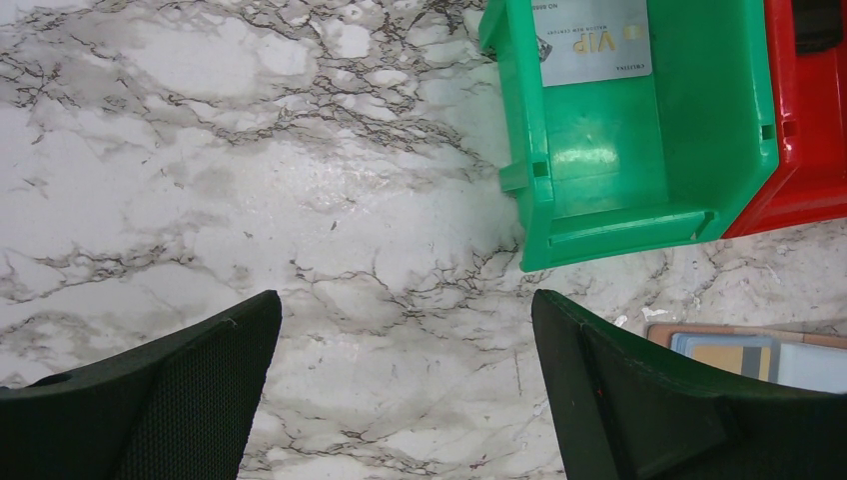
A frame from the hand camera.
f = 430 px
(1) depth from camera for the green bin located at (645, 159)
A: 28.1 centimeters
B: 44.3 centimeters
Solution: A
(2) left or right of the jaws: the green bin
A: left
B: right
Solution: B
